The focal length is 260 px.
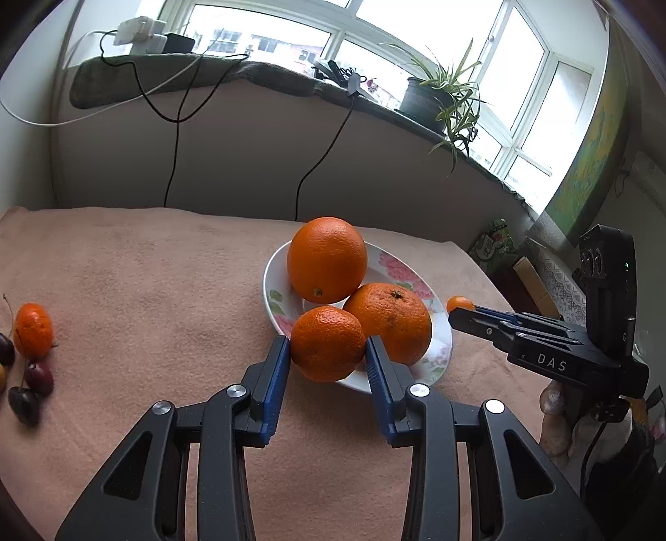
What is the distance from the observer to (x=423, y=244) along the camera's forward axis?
0.43 meters

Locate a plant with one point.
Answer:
(441, 100)

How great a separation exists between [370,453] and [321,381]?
8.1 centimetres

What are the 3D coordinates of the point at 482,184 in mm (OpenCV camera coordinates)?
(448, -268, 611)

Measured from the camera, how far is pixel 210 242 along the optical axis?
240mm

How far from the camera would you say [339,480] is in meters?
0.12

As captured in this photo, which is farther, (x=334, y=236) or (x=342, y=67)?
(x=342, y=67)

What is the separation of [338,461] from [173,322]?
0.15 m

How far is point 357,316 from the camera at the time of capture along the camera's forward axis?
17.3cm

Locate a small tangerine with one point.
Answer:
(33, 330)

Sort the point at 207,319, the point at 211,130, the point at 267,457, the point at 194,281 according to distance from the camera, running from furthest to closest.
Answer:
the point at 211,130 > the point at 194,281 > the point at 207,319 > the point at 267,457

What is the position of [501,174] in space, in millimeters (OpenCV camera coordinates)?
(1414, -832, 1609)

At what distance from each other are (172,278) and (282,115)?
0.30m

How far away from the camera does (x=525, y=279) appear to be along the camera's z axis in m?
0.67

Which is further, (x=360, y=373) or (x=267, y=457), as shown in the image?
(x=360, y=373)

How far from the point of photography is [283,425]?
0.14 m

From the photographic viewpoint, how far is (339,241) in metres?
0.18

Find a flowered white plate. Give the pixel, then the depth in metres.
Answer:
(441, 333), 0.222 metres

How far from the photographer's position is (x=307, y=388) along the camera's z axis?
0.547 ft

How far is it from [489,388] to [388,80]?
4.460 feet
